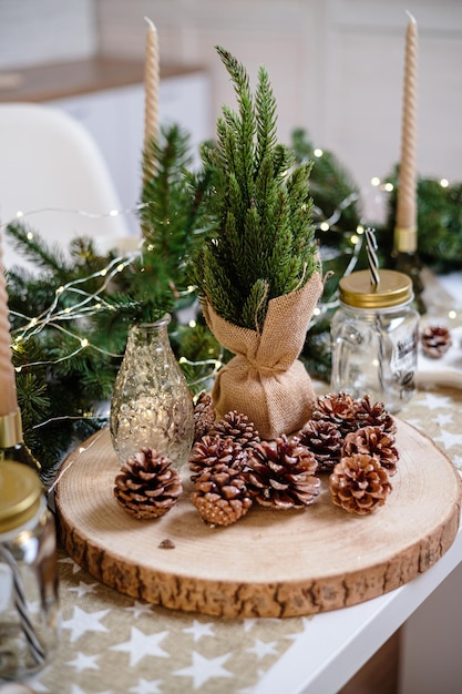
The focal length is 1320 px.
From the lens, the glass jar with gold lid seen at [376, 338] is about 1273 mm away.
The estimate for the length of the glass jar with gold lid seen at [376, 338] is 126 mm.
The true length of the burlap wrap around pot seen at [267, 365], not its pixel size, is 151 mm.
Between the tall cream candle seen at [408, 148] and the mercury glass vase seen at [151, 397], the physically larger object is the tall cream candle.
Of the pine cone seen at [283, 473] and the tall cream candle seen at [408, 148], the one farther from the camera is the tall cream candle.
In reality, the glass jar with gold lid seen at [376, 338] is 83 mm wide.
